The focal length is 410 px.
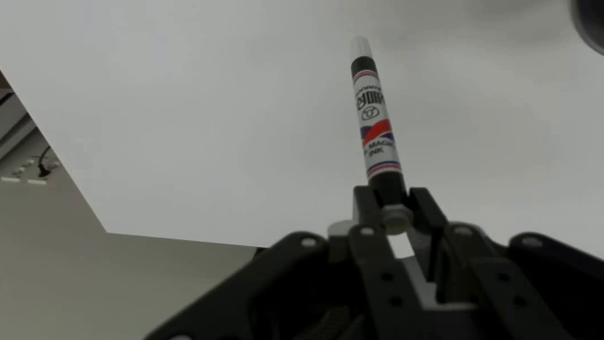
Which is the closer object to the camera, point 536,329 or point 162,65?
point 536,329

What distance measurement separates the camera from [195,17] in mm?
411

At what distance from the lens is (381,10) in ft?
1.178

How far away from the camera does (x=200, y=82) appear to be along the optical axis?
0.459m

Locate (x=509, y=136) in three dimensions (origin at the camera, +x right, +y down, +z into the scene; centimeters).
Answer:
(20.7, -3.3, 40.1)

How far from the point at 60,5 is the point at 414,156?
1.336 ft

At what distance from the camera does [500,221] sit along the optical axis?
47.2 cm

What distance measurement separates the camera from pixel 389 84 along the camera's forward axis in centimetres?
40.1

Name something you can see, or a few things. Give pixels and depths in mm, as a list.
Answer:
- marker [373,118]: 205 mm

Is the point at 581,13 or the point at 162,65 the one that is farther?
the point at 162,65

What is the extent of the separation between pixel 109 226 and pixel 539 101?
0.638 meters

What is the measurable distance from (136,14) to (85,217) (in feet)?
2.886

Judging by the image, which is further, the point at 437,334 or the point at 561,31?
the point at 561,31

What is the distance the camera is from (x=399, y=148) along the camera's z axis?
17.49 inches

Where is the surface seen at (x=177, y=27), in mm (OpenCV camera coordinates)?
(-126, -145, 423)

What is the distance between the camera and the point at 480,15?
13.36 inches

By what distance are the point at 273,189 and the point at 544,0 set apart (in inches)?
13.92

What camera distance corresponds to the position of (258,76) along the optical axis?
1.426 feet
